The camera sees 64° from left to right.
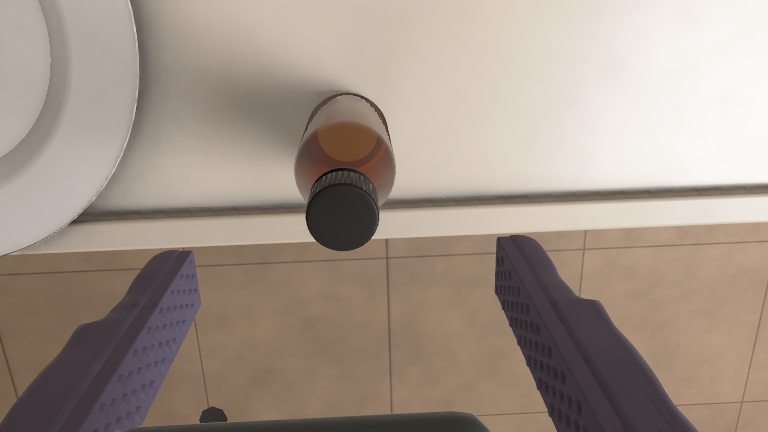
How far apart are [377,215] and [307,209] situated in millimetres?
26

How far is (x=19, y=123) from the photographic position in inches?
13.67

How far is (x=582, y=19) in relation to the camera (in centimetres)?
34.5

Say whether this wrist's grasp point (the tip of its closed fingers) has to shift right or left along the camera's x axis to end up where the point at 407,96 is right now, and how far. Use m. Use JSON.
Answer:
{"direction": "right", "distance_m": 0.024}

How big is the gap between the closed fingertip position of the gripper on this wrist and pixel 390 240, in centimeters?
120.1

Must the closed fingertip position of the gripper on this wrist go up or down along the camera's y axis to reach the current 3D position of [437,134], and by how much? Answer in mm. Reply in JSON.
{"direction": "up", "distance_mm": 64}

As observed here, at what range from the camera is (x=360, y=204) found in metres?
0.228

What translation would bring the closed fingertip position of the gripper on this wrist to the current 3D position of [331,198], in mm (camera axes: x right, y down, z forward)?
(-9, -21, 59)

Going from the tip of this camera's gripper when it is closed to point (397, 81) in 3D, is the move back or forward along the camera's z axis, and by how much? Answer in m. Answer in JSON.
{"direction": "forward", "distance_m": 0.185}

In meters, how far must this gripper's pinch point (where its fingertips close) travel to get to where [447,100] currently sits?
0.213

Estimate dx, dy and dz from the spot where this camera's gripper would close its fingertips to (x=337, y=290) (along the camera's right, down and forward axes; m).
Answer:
(-0.097, 0.156, 1.239)

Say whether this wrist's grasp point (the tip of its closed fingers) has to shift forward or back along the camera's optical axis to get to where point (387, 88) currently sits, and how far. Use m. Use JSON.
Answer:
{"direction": "forward", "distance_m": 0.186}

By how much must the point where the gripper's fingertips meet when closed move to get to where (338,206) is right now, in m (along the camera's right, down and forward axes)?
(-0.007, -0.018, 0.061)

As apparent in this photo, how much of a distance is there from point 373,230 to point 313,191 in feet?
0.090

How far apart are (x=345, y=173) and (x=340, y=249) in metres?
0.029

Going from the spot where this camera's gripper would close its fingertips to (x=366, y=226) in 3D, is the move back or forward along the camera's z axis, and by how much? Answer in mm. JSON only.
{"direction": "forward", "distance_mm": 64}

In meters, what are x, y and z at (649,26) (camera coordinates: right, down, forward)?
(0.151, -0.108, 0.348)

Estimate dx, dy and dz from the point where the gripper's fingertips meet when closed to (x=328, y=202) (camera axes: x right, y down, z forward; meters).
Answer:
(-0.011, -0.020, 0.060)

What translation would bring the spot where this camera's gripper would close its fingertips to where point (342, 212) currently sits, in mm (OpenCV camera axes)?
(-6, -16, 62)

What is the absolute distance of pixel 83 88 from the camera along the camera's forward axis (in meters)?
0.332
